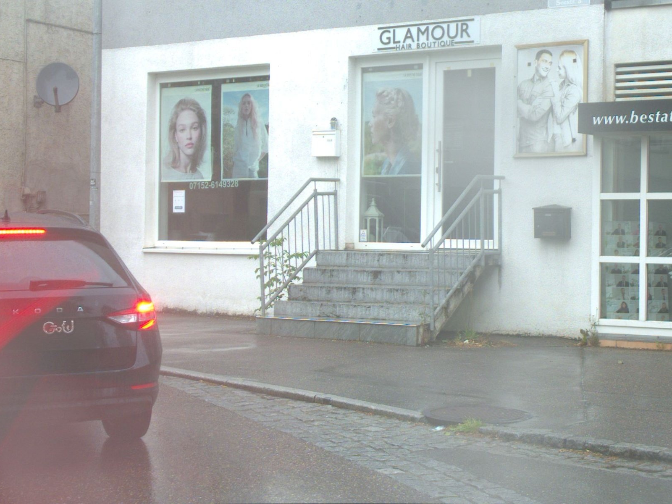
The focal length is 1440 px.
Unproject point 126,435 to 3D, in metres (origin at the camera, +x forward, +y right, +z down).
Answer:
(8.22, -1.20, 1.04)

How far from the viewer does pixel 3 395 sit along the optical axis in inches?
318

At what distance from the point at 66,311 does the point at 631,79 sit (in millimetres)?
9112

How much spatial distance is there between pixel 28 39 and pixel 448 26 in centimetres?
808

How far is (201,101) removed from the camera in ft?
63.7

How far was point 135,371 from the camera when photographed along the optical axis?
327 inches

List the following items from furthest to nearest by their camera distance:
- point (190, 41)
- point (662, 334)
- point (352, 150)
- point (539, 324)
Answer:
point (190, 41)
point (352, 150)
point (539, 324)
point (662, 334)

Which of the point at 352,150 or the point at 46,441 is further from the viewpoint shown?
the point at 352,150

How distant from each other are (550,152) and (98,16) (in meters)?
10.2

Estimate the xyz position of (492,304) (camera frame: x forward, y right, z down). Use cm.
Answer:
(1650, 180, 59)

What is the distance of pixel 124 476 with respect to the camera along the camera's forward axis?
8.10 m

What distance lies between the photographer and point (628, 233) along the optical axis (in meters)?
15.4

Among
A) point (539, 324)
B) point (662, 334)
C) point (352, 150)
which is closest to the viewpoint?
point (662, 334)

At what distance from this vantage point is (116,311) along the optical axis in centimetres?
826

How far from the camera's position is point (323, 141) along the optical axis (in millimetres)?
17905

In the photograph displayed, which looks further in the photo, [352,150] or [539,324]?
[352,150]

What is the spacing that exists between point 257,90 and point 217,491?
1142 cm

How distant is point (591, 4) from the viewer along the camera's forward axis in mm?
15790

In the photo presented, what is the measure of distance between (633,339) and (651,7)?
3.55 meters

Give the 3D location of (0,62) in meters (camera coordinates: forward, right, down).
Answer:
(21.74, -5.08, -2.85)

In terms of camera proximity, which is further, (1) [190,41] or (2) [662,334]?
(1) [190,41]

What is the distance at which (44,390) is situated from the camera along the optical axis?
26.7 ft

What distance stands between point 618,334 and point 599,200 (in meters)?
1.52
